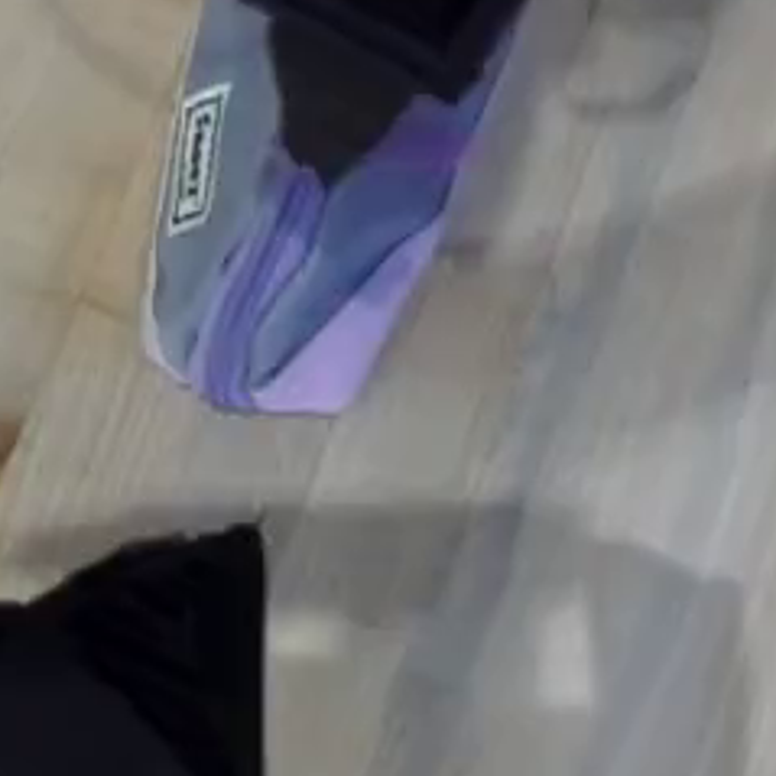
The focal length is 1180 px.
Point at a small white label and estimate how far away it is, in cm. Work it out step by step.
Location: (193, 180)
Endpoints: (186, 227), (205, 89)
Span in the image = √((205 - 186)² + (227 - 89)²) = 139 px
Real span ≈ 3.9 cm
Distance from the camera = focal length · real span / span in the image = 1180 · 3.9 / 139 = 33.1 cm
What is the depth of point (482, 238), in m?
0.379
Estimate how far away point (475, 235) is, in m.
0.379
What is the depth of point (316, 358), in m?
0.341
